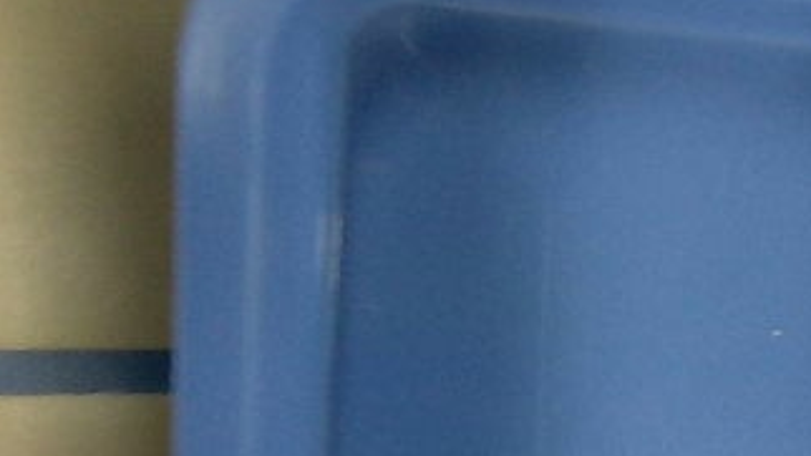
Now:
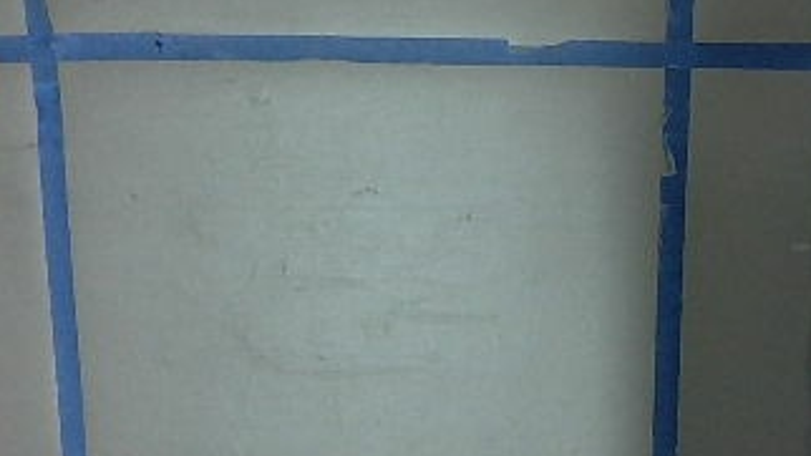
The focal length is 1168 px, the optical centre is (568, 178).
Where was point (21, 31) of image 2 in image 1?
out of view
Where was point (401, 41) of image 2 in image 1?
out of view
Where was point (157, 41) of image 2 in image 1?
out of view
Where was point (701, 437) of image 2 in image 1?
out of view
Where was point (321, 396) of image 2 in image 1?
out of view
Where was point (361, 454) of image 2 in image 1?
out of view
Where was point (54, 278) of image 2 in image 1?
out of view
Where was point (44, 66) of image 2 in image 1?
out of view
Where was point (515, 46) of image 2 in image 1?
out of view
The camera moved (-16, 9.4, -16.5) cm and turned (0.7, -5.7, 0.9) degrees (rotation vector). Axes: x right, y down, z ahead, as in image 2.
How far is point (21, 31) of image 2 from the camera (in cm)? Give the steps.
Match in image 1: out of view, so can't triangulate
Depth ≈ 44.2 cm
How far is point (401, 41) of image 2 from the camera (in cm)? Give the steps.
Match in image 1: out of view, so can't triangulate
Depth ≈ 43.9 cm
